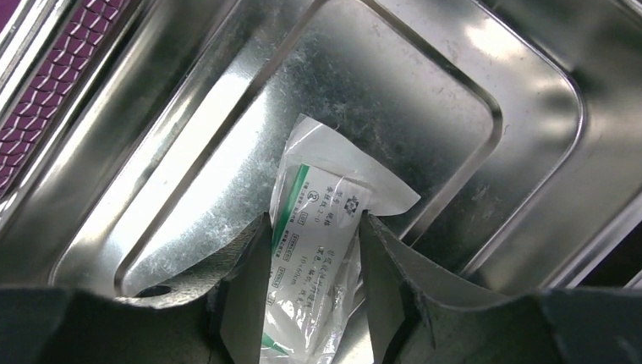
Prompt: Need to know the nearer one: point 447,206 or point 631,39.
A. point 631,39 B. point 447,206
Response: A

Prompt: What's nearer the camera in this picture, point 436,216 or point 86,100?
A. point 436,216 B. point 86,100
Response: B

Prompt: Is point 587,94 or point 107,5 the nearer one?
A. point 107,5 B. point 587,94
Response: A

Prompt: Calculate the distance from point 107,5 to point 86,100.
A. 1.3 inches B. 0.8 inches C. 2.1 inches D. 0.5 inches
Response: A

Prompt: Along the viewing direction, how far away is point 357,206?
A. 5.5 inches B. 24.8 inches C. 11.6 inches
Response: A

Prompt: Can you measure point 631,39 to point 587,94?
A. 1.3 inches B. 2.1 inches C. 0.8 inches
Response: A

